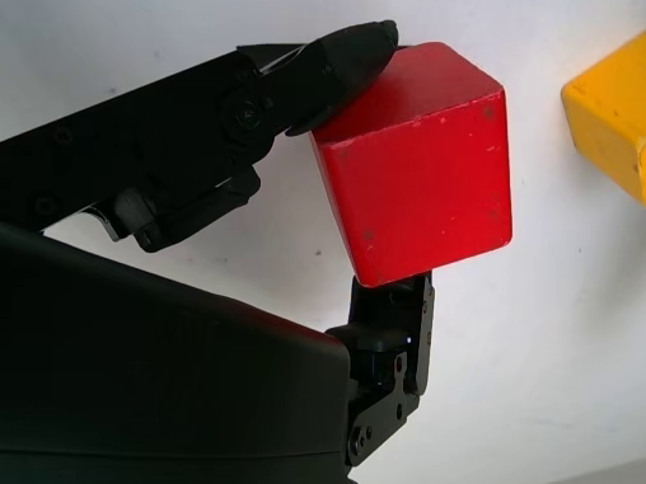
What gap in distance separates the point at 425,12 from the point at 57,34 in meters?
0.129

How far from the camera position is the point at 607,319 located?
413 millimetres

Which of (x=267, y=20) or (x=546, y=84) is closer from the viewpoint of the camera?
(x=267, y=20)

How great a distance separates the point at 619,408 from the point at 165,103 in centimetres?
66.1

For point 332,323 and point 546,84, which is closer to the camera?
point 546,84

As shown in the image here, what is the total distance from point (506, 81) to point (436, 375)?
0.255 m

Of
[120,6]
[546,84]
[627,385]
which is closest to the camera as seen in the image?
[120,6]

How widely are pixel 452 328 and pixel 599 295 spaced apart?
121 millimetres

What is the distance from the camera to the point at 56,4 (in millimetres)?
148

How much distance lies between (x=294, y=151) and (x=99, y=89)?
8.0 centimetres

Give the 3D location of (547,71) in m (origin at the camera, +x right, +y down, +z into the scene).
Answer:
(0.099, -0.075, 0.219)

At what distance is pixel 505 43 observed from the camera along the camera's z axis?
0.203 m

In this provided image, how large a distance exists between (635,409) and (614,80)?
1.758 feet

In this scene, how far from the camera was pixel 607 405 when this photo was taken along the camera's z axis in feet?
1.863

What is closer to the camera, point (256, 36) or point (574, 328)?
point (256, 36)

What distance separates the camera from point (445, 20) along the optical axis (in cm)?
18.9

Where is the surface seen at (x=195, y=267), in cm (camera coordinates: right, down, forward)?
(-6.4, 1.2, 24.7)

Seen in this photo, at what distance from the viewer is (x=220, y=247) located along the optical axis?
24.2 cm

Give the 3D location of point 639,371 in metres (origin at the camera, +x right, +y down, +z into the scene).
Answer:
(0.319, 0.131, 0.518)

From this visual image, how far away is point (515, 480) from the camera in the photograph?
68.5 centimetres

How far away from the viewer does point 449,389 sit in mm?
426

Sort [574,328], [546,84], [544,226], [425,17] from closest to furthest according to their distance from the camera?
1. [425,17]
2. [546,84]
3. [544,226]
4. [574,328]

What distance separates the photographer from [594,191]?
28.9 cm
